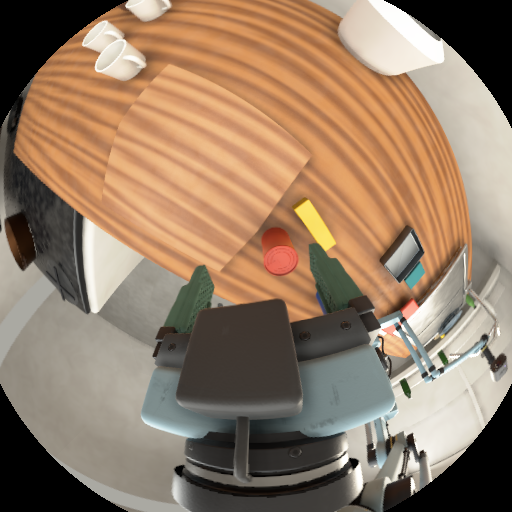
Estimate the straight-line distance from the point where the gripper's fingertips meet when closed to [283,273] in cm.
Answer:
16.2

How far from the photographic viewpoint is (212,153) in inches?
10.56

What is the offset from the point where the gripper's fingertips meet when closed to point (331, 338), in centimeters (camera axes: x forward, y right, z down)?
(-10.1, 2.7, 2.2)

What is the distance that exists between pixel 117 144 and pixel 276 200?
37.7cm

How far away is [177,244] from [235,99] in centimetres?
32.1

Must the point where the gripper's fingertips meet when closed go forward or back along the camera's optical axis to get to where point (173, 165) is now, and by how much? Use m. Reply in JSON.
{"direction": "forward", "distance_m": 0.116}

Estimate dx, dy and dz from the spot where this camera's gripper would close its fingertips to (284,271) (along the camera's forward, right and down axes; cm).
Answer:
(15.1, 4.9, 1.8)

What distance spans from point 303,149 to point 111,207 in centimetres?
44.5

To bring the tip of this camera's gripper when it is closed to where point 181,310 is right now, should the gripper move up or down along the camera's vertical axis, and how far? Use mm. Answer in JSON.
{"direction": "down", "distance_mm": 26}

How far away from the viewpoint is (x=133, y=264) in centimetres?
106.8

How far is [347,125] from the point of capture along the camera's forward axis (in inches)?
9.61

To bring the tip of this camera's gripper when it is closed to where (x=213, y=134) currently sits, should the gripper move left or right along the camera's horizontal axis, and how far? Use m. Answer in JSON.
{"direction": "left", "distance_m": 0.079}

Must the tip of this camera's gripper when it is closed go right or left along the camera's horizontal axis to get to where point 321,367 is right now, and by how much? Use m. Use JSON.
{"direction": "right", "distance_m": 0.020}

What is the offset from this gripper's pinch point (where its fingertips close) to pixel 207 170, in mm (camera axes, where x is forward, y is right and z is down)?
(126, -92, -169)

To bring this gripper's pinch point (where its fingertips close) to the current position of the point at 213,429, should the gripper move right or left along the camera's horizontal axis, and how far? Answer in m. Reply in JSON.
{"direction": "left", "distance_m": 0.016}

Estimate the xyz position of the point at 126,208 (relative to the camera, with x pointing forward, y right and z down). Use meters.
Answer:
(0.308, -0.298, -0.109)

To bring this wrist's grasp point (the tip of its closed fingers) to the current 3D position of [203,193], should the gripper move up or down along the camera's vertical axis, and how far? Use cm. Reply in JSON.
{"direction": "up", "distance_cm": 13.0}

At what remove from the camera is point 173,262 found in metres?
0.396

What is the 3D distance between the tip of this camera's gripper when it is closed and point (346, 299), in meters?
0.089

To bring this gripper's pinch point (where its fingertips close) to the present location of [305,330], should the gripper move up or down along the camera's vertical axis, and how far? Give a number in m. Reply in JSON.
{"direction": "down", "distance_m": 0.020}
